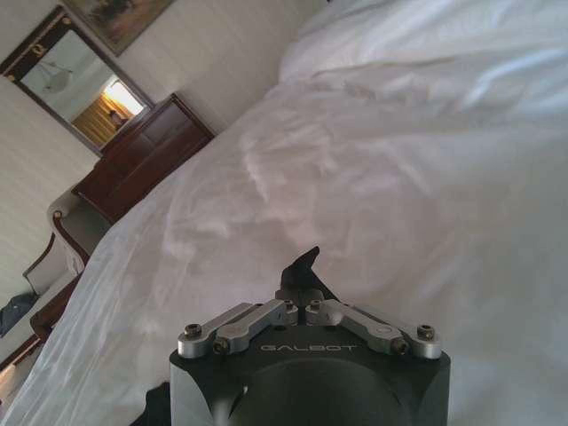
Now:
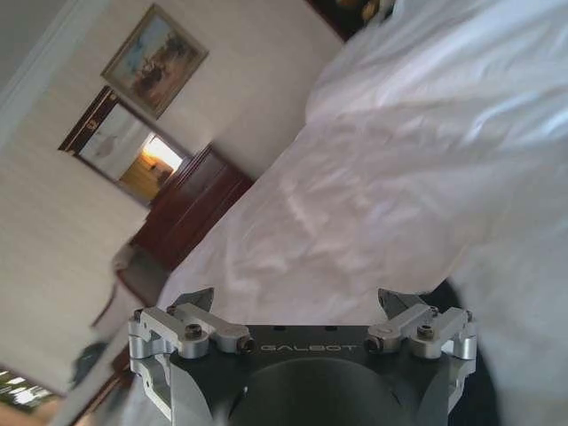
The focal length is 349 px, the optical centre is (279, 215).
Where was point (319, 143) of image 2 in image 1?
[289, 100]
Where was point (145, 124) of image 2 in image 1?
[103, 60]
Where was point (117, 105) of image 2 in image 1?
[71, 31]
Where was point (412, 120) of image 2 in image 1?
[399, 78]
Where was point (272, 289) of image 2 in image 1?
[208, 258]
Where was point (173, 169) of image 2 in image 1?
[131, 117]
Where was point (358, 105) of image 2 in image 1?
[339, 59]
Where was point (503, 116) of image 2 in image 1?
[518, 75]
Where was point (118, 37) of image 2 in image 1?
out of view
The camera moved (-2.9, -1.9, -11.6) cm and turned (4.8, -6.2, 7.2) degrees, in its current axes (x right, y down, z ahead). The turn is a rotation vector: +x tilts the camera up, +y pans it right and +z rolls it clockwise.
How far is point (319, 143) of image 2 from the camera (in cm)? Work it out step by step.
Same point in image 1: (289, 100)
Lens distortion: small
With the camera's turn undone = (289, 100) rotated by (-4.8, 6.2, -7.2) degrees = (314, 128)
Disparity in y = 128 − 143 = -15 px
Pixels from centre = 128 − 215 = -87 px
Depth = (focal length × move down − pixels from centre × move ahead) ÷ disparity = (349 × (-1.9) − (-87) × (-11.6)) ÷ (-15) = (-663.1 − 1009.2) ÷ (-15) = -1672.3 ÷ (-15) = 111.5 cm
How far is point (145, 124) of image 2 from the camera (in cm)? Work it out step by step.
Same point in image 1: (103, 60)
Lens distortion: small
With the camera's turn undone = (103, 60) rotated by (-4.8, 6.2, -7.2) degrees = (138, 119)
Disparity in x = 138 − 145 = -7 px, too small to triangulate
Estimated depth ≈ 316.0 cm
